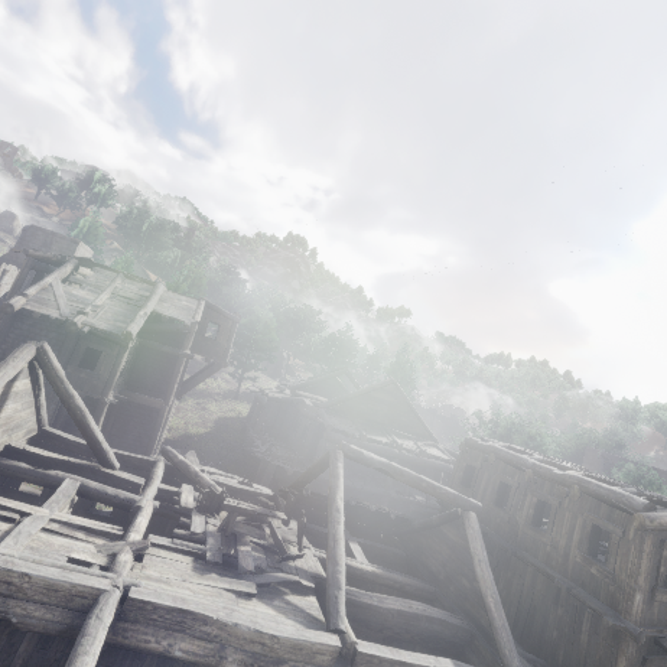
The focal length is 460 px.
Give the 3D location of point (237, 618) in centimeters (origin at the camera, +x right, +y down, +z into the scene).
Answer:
(-188, 557, 961)

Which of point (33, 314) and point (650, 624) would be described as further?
point (33, 314)

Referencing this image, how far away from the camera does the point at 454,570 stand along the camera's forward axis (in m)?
14.8

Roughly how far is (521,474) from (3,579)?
15398 mm

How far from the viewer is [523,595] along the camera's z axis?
1540cm

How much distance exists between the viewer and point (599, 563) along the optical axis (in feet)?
43.7

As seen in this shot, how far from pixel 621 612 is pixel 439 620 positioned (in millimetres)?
4663

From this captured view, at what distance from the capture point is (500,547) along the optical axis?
666 inches

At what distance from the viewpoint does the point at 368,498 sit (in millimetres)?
28929

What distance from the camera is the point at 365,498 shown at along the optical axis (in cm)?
2903

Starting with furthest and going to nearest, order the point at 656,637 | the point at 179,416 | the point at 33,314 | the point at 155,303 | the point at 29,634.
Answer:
the point at 179,416 → the point at 155,303 → the point at 33,314 → the point at 656,637 → the point at 29,634

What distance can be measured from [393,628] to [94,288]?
795 inches

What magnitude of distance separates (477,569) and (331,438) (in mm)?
13334

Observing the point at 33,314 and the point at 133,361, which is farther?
the point at 133,361

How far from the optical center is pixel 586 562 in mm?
13609

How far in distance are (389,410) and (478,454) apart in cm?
1055

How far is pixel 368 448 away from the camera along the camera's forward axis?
88.5ft

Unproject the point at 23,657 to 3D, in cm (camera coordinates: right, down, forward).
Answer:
(-528, 550, 847)

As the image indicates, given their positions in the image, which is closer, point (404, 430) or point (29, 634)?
point (29, 634)

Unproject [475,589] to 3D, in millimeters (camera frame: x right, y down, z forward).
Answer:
(4033, 7211, 13636)

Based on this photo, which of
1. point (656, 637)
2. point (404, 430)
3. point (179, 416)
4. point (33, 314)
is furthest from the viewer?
point (179, 416)

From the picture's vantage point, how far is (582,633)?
1314 centimetres

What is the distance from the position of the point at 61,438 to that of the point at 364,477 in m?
17.5
